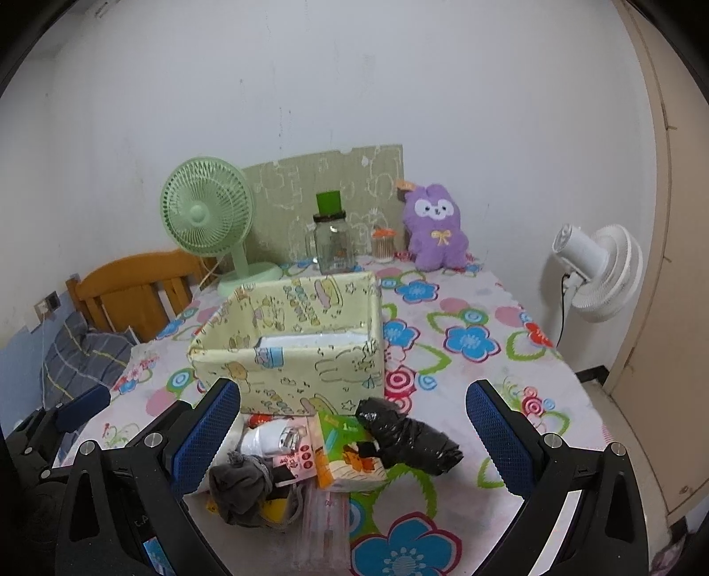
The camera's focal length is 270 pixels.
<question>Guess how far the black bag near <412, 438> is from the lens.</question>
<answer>20.9 cm.</answer>
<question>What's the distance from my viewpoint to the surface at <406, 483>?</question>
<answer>19.5 cm.</answer>
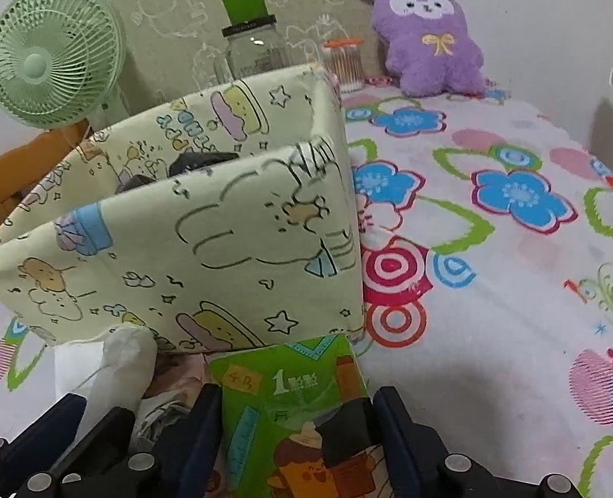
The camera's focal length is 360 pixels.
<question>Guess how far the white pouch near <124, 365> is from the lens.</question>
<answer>13.4 cm.</answer>
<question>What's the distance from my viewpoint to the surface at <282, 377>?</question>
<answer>11.3 cm.</answer>
